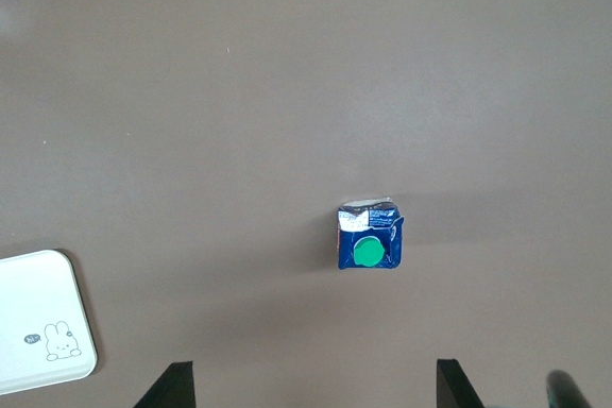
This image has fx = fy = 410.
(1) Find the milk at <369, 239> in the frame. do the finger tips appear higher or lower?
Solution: lower
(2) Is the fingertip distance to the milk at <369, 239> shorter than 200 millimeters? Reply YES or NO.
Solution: NO
